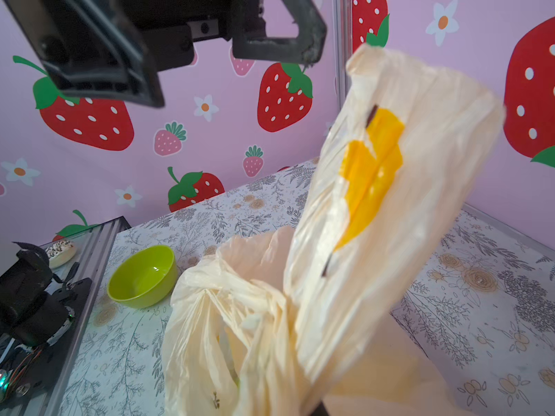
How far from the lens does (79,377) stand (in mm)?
352

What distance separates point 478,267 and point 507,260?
0.046 m

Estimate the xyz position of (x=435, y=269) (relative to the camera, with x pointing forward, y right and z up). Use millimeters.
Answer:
(358, 247, -90)

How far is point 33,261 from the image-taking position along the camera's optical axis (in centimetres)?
38.2

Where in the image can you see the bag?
(369,216)

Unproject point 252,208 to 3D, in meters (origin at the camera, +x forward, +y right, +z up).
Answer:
(0.586, -0.063, 0.000)

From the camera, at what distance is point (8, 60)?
0.460m

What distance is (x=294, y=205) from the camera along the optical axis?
22.01 inches

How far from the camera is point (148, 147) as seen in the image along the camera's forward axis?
61.4 cm

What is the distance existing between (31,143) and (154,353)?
1.743ft

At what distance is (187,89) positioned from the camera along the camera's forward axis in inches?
22.89

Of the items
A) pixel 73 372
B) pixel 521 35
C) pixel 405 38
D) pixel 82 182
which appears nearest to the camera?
pixel 521 35

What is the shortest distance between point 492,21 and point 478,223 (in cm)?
30.1

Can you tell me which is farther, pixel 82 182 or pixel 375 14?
pixel 82 182

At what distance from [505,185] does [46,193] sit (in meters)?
0.988

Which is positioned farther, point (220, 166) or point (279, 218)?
point (220, 166)

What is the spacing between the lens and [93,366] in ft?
1.176

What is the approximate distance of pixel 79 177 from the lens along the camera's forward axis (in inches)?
23.46
